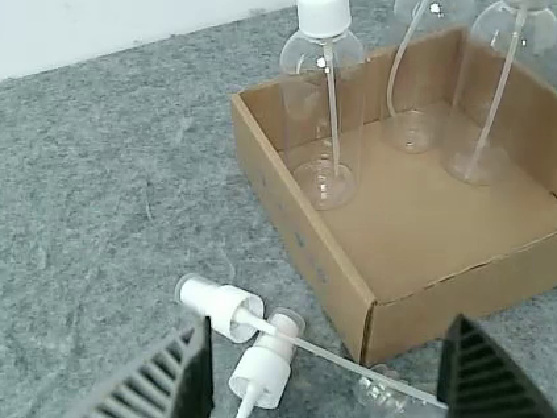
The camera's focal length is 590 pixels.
The point at x=425, y=91 lies at roughly 35.1 centimeters from the camera.
A straight line from the point at x=70, y=331 to the point at x=145, y=209 would be 8.0 centimeters long.
The distance of the point at x=389, y=203 from the point at x=324, y=32 is about 11.9 centimeters.
The point at x=389, y=203 has a depth from the camera of 33.3 centimeters.
The z-distance from the camera to the point at x=26, y=248 is 31.8 centimeters.
